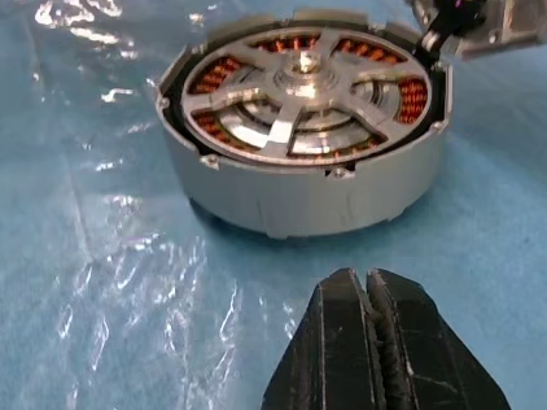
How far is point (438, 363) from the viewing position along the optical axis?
2.58 inches

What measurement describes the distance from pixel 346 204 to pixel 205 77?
69 mm

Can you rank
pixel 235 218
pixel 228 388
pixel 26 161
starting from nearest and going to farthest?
1. pixel 228 388
2. pixel 235 218
3. pixel 26 161

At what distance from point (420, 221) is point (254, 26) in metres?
0.093

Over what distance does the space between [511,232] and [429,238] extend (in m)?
0.025

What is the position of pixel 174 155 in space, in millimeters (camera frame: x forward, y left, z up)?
(157, 29, 15)

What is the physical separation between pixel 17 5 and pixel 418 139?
9.95 inches

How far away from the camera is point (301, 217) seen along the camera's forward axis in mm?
145

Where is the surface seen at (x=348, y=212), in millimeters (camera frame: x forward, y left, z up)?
(144, -21, -2)

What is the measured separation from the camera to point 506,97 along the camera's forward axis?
0.203 metres

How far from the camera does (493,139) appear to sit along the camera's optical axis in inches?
7.34

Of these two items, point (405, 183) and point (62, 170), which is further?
point (62, 170)

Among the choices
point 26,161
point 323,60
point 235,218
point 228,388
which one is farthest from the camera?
point 26,161

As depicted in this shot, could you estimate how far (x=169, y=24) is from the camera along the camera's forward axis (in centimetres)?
26.9

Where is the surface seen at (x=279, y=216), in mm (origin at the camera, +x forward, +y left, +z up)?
(146, -2, -3)

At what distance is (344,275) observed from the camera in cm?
9.3

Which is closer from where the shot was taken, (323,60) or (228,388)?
(228,388)

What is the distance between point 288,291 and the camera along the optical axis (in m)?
0.148

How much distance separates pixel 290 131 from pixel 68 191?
3.36 inches

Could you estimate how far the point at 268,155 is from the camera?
0.475 feet

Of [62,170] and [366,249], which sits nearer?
[366,249]

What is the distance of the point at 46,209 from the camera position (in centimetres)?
17.9
